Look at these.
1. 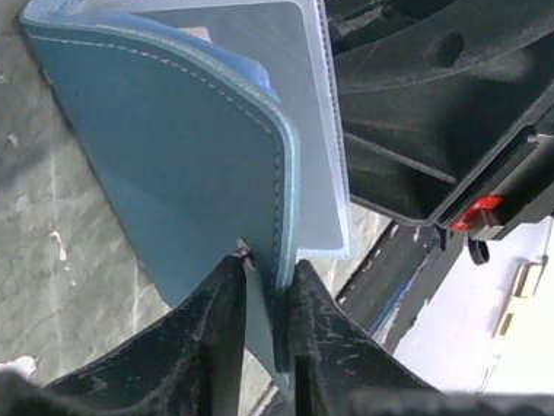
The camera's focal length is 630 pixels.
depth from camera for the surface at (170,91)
0.13 m.
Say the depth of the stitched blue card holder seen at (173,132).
0.14 m.
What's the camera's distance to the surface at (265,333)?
0.14 m.
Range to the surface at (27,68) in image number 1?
0.15 m.
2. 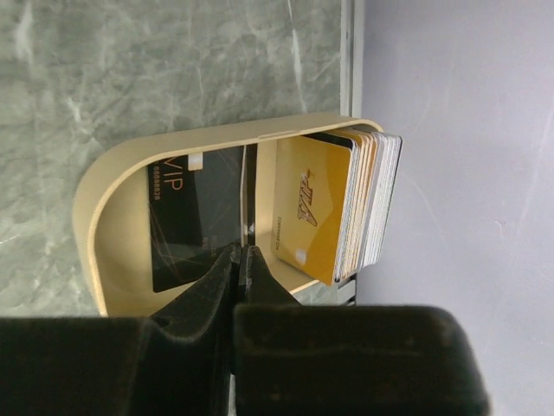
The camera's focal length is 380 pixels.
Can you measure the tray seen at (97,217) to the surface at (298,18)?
0.16 m.
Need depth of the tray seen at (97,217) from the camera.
0.14 m.
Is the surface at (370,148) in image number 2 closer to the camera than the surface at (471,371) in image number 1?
Yes.
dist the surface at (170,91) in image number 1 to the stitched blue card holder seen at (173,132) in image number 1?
0.01 m.
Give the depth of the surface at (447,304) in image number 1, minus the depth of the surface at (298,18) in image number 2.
0.32 m.
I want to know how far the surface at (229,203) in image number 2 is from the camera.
0.22 m.
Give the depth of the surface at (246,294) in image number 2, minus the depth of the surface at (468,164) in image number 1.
-0.07 m.
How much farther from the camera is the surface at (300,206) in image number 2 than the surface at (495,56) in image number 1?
0.10 m.
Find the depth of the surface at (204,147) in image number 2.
0.16 m.
